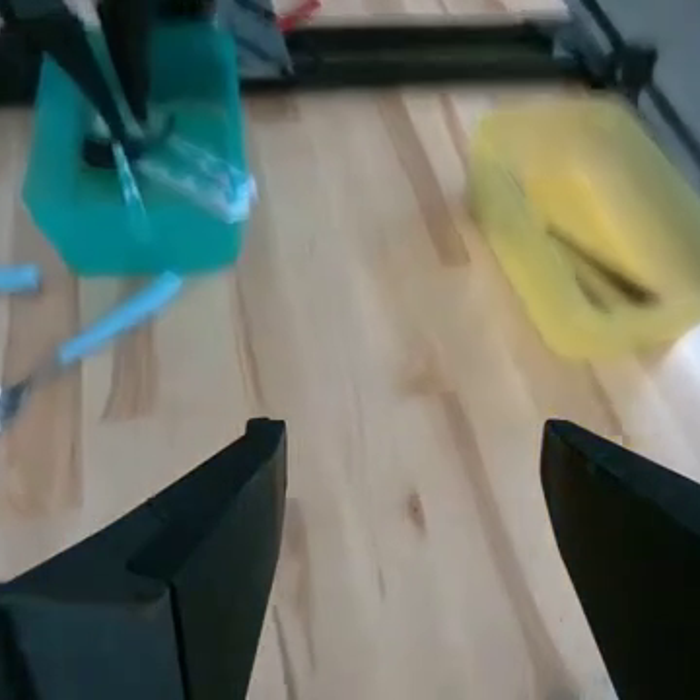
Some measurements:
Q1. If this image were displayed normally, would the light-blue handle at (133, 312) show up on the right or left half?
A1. Left.

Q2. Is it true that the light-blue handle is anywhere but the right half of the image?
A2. Yes.

